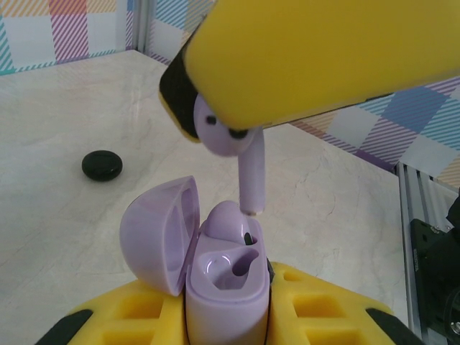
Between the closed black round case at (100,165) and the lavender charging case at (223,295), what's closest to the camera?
lavender charging case
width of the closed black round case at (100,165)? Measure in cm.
4.8
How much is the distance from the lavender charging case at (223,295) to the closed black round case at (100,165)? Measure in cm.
33.7
